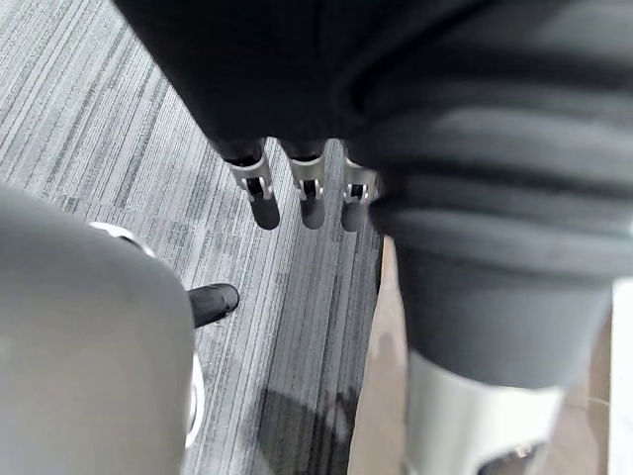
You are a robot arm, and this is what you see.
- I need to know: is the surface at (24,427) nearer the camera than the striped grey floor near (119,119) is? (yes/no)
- Yes.
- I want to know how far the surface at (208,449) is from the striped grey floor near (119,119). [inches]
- Just about 27.3 inches.
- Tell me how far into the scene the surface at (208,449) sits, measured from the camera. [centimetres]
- Estimated at 53.5 centimetres.
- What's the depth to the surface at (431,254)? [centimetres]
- That's 6.1 centimetres.
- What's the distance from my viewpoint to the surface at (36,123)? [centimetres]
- Somewhere near 61.6 centimetres.
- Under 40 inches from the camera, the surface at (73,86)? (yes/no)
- Yes.
